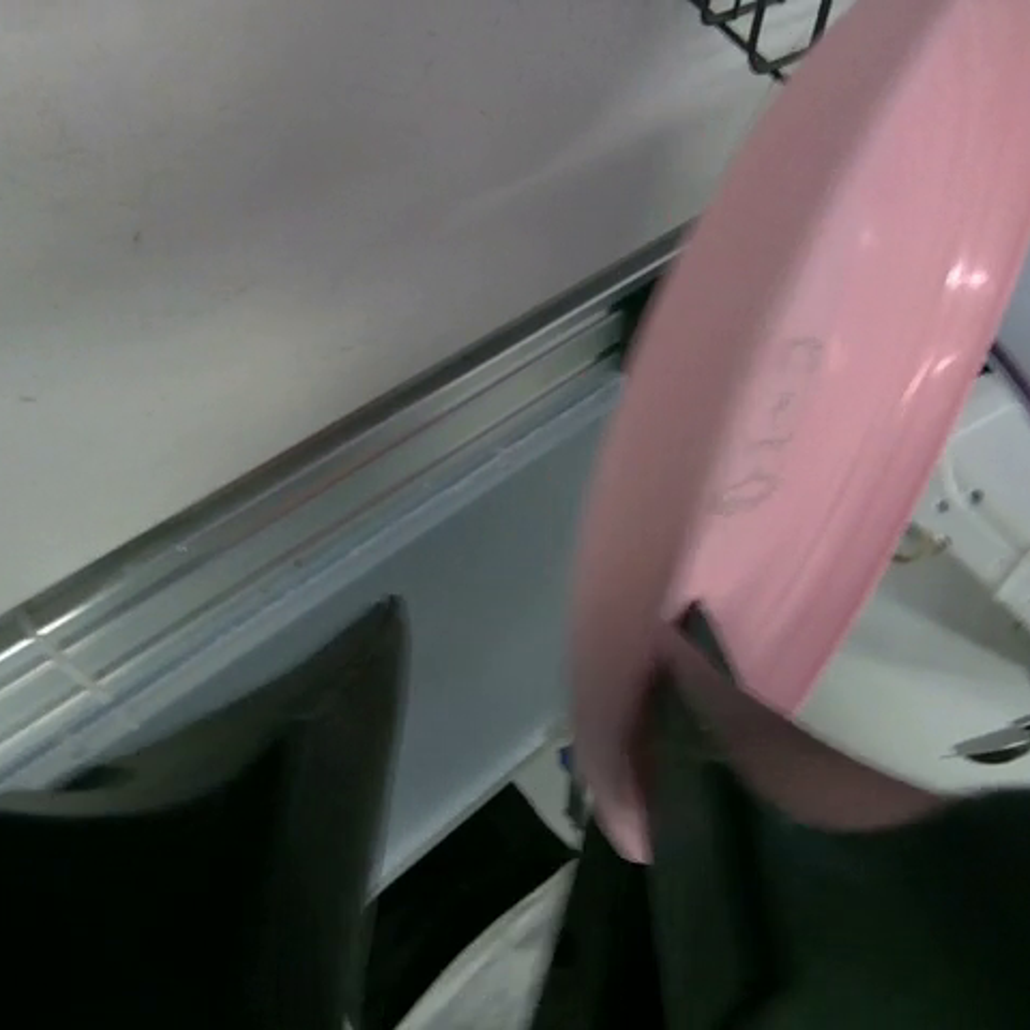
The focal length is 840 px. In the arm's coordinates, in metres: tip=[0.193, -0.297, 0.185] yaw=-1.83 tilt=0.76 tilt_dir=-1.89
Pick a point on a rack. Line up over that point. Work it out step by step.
Rack: pixel (762, 31)
Going straight down, the gripper lands at: (90, 204)
Gap right in the picture ≈ 0.295 m
Gap up in the picture ≈ -0.035 m, ignoring height (the point only appears above the landing spot because of the viewpoint)
Picture right, in the arm's axes = (cos(yaw), sin(yaw)) = (cos(-1.83), sin(-1.83)) = (-0.256, -0.967)
Picture up, in the arm's axes = (-sin(yaw), cos(yaw)) = (0.967, -0.256)
Move = gap right · picture right + gap up · picture up = 0.295 · (-0.256, -0.967) + (-0.035) · (0.967, -0.256) = (-0.109, -0.276) m
Target = tip + move = (0.193, -0.297) + (-0.109, -0.276) = (0.084, -0.573) m
Length of the move = √((-0.109)² + (-0.276)²) = 0.297 m
Lined up before moving (within 0.02 m)? 0.297 ≥ 0.02, so no
